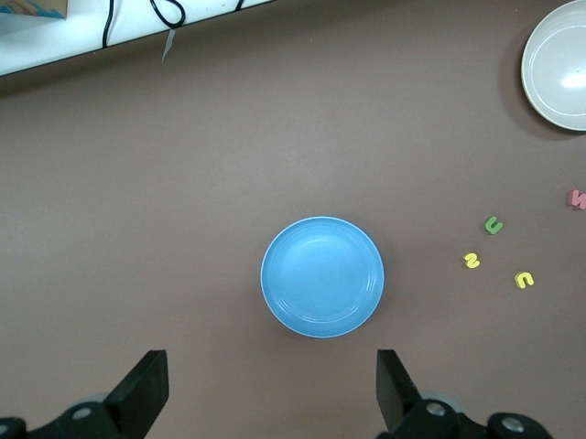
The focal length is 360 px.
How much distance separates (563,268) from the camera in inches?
22.79

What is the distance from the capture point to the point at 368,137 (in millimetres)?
580

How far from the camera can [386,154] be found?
58.0 cm

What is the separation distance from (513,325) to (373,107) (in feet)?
1.411

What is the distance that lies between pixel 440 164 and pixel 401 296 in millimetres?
228

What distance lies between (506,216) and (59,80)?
0.781 m

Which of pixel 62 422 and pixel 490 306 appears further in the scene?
pixel 490 306

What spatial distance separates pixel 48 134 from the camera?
0.599 m

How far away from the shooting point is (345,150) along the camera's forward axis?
583 millimetres

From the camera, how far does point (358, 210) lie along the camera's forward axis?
58.7 centimetres

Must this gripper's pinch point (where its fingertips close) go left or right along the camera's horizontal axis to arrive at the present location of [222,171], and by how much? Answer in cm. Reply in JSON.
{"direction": "left", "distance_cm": 11.3}

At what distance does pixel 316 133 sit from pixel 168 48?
0.283m

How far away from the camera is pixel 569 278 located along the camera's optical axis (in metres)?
0.580

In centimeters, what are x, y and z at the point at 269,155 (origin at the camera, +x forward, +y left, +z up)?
(58.7, 4.3, 11.2)

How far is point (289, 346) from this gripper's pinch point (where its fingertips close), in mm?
461

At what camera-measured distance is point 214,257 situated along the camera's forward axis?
599 millimetres

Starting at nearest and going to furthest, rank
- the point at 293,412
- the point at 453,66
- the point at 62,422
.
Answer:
the point at 62,422 → the point at 453,66 → the point at 293,412

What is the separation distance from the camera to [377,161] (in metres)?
0.582

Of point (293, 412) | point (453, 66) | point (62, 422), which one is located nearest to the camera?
point (62, 422)

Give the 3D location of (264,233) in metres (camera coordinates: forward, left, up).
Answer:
(0.594, 0.053, -0.017)

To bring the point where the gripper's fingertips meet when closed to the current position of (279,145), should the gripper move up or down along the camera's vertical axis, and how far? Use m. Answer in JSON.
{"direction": "up", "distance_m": 0.191}

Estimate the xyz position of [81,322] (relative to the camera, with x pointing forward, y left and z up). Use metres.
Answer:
(0.613, 0.374, -0.172)

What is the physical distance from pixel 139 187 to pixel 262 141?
8.73 inches

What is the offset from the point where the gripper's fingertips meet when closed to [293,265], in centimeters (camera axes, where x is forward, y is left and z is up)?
(42.3, -0.6, -0.7)

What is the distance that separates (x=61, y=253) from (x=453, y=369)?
0.698 m

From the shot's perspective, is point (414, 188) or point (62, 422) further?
point (414, 188)
